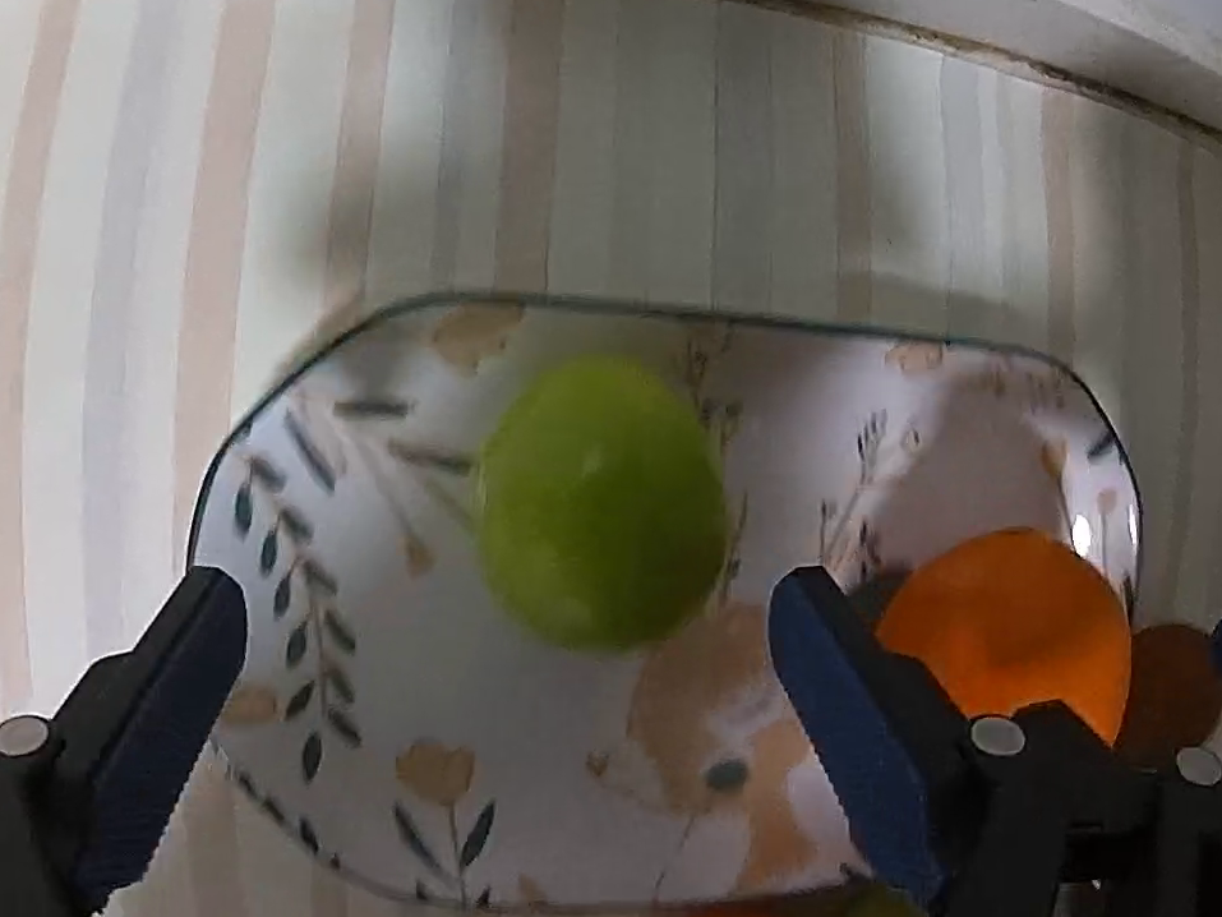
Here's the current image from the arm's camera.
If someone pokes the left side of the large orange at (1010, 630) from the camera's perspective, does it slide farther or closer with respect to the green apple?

farther

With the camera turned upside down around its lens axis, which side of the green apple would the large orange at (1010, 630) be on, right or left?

left

